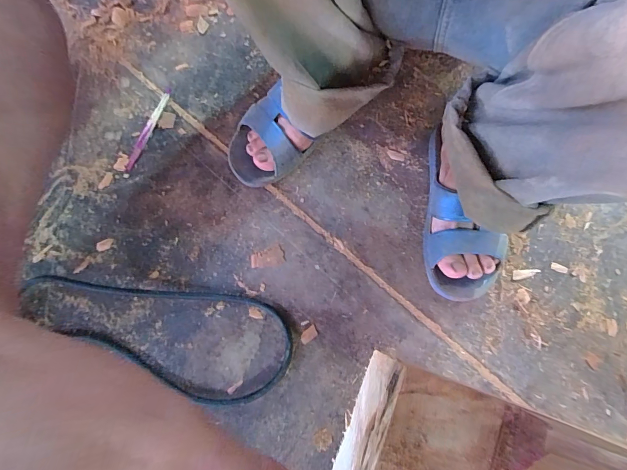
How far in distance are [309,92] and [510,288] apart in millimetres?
344

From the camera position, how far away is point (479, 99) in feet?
1.21

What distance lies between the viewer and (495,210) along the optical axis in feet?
1.11

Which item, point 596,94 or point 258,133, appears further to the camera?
point 258,133

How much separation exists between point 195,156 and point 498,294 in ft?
1.46

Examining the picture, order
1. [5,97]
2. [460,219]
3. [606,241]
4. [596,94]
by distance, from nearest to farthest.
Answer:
[5,97] → [596,94] → [460,219] → [606,241]

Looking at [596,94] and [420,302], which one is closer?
[596,94]

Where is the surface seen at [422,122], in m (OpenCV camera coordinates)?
(0.161, -0.165, 0.516)

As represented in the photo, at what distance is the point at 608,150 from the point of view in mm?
202

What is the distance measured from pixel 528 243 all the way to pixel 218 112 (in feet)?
1.54

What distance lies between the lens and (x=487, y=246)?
41.0cm

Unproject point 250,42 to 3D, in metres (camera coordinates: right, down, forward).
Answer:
(-0.095, -0.297, 0.564)

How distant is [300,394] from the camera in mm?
423

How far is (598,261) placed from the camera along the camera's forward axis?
1.484 ft

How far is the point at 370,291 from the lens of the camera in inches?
17.76

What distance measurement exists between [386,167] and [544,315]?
0.28 meters

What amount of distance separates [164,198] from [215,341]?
0.20 metres

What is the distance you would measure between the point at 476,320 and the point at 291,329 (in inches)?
9.08

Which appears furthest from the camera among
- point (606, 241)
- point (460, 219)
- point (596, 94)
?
point (606, 241)

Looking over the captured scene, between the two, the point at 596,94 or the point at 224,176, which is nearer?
the point at 596,94

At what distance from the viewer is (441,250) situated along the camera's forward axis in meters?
0.42

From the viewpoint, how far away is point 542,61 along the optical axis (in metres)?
0.22

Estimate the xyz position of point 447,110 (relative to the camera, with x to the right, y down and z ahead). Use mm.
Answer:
(146, -134, 379)
